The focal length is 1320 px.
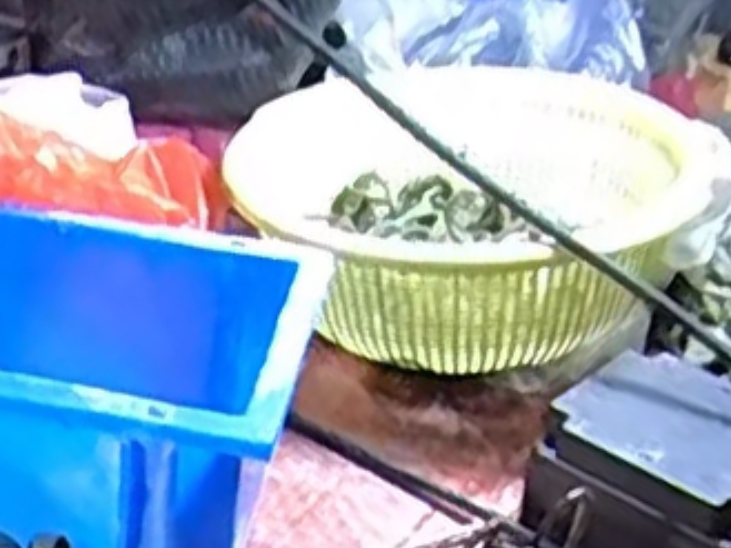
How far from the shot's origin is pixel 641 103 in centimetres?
59.5

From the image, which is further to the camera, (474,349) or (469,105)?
(469,105)

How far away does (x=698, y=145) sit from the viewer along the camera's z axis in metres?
0.568

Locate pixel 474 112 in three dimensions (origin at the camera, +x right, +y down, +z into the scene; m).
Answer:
(0.054, -0.080, 0.660)

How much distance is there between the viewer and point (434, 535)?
18.19 inches

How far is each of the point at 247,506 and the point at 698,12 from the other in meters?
0.559

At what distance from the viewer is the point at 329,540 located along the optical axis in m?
0.459

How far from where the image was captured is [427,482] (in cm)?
49.2

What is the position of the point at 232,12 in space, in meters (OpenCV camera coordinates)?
(-0.061, -0.120, 0.608)

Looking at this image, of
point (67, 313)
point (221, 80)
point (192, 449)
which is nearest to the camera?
point (192, 449)

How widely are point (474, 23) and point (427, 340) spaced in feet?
0.966

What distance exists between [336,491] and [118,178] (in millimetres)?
140

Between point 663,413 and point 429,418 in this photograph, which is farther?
point 429,418

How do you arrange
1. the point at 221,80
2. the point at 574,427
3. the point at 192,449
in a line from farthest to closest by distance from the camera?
the point at 221,80
the point at 574,427
the point at 192,449

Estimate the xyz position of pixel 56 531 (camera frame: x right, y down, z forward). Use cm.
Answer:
(-9.6, 8.0, 40.4)

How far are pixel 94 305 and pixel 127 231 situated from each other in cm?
3.8

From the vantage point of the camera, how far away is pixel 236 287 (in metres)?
0.479

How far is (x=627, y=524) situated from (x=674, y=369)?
7.2 cm

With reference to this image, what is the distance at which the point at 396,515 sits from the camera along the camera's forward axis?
18.61 inches

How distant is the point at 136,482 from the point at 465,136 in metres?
0.329

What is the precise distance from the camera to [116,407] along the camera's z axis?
0.374m

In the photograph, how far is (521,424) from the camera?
1.771ft
